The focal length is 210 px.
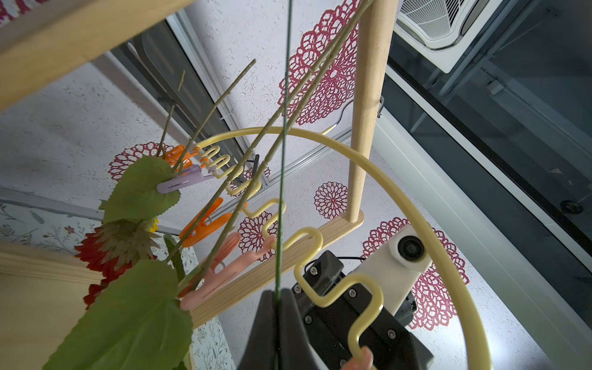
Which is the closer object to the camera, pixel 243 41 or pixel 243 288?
pixel 243 41

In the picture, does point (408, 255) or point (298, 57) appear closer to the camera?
point (408, 255)

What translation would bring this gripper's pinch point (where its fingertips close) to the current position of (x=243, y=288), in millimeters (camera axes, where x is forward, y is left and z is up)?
(421, 96, -195)

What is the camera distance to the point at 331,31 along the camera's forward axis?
0.49m

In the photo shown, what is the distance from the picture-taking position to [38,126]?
34.5 centimetres

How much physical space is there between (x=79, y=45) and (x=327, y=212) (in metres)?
0.90

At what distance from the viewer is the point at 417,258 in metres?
0.19

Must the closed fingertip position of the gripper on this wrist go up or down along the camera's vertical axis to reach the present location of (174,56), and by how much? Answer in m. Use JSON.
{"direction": "up", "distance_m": 0.234}

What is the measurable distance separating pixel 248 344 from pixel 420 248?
0.628ft

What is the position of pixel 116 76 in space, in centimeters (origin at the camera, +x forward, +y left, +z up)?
(34.8, 27.8, 16.8)

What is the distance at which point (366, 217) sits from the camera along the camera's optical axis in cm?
89.3

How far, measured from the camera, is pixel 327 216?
0.92 meters

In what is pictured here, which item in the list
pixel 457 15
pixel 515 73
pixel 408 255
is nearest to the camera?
pixel 408 255

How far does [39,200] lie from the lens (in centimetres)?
43.0

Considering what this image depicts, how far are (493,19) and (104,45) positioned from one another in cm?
212.2

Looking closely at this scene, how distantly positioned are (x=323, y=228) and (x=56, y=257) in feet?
1.70

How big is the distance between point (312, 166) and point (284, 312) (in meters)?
0.94

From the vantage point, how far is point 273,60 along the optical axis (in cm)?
47.4

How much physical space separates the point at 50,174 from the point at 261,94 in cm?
47.5

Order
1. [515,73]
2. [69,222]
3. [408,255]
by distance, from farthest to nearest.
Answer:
[515,73], [69,222], [408,255]

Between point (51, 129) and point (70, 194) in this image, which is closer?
point (51, 129)

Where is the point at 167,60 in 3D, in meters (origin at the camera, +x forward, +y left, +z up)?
(0.300, 0.165, 0.167)

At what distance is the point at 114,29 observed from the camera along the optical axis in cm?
9.5

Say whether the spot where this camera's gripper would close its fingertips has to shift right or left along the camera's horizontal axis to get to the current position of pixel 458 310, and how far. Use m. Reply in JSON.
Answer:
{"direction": "right", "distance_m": 0.087}

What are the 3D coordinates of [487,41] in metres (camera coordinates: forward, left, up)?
(1.467, -1.464, 0.944)

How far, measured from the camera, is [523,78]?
165.7cm

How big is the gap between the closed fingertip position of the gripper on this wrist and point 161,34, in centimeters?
35.6
